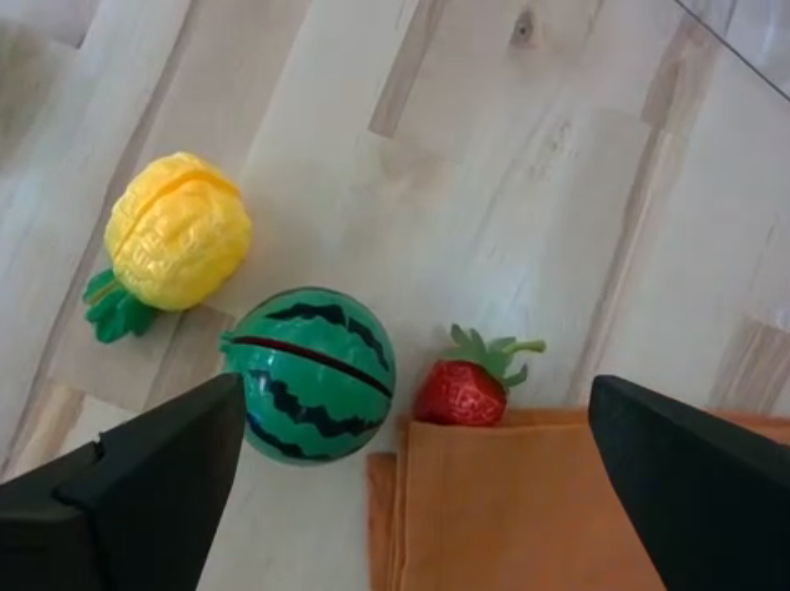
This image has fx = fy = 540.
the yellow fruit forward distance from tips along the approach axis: 0.088 m.
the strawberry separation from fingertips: 0.093 m.
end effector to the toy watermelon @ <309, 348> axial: 0.062 m.
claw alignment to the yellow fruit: Left by 0.077 m, then up by 0.017 m.
